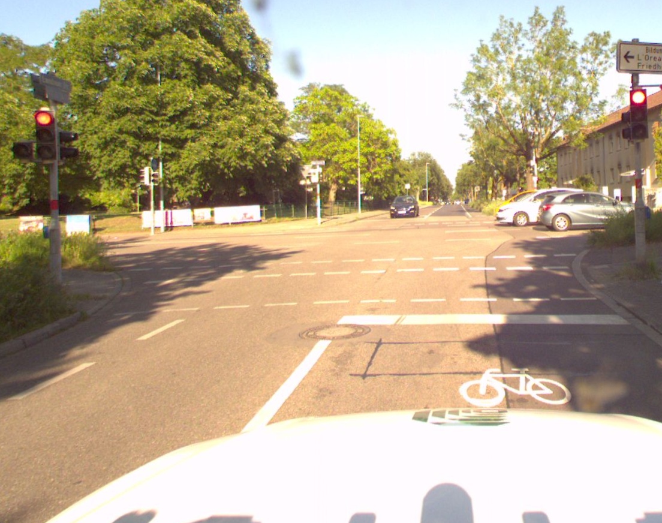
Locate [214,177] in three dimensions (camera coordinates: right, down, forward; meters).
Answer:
(-6.04, -4.64, 33.43)

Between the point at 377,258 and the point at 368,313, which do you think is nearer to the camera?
the point at 368,313

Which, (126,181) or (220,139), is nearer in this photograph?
(220,139)

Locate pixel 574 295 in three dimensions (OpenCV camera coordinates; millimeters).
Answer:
(3509, 512, 7971)

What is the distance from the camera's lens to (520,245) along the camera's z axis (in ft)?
49.0

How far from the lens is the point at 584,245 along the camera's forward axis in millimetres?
13547

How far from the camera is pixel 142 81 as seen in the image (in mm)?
32131

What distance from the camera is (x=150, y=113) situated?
103 feet

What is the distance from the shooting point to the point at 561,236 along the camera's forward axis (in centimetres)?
1767

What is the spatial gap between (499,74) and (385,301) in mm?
33481

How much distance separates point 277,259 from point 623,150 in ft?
133

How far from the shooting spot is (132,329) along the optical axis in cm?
784

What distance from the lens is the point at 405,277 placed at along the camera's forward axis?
1036 centimetres

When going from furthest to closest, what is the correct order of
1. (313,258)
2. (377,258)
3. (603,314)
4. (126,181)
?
(126,181), (313,258), (377,258), (603,314)

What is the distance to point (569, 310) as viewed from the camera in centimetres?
705

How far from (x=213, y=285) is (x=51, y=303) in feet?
10.0

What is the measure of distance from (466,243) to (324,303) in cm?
918

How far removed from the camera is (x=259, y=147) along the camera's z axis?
100 ft

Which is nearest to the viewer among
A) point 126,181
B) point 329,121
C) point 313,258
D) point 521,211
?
point 313,258

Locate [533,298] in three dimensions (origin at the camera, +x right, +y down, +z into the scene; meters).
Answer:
(2.87, 0.54, 7.94)

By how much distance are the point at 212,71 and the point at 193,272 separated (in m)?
24.7

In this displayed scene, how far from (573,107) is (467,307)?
117 feet

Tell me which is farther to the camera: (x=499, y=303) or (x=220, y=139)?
(x=220, y=139)
